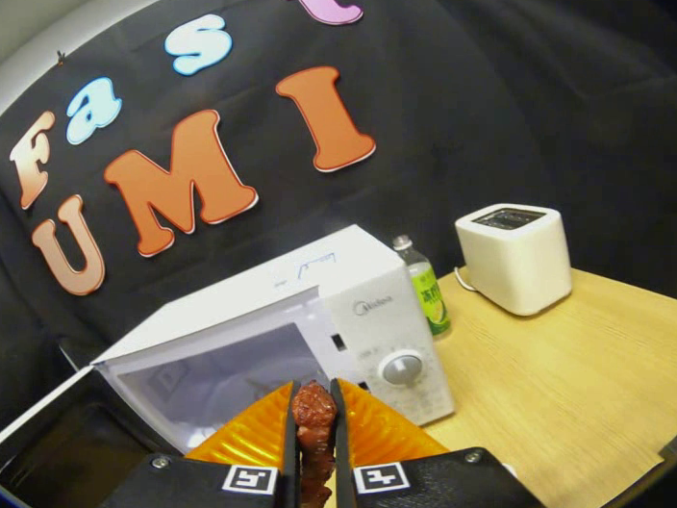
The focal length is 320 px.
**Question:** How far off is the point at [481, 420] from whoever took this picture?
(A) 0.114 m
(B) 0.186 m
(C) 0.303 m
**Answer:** C

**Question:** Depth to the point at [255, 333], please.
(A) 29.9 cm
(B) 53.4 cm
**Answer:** A

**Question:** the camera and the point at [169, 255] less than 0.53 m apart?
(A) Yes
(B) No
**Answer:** B

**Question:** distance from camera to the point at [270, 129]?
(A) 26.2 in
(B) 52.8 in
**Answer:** A

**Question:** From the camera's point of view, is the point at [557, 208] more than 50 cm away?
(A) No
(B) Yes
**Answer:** B

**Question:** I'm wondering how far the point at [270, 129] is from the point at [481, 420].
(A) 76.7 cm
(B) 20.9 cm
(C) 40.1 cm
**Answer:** A

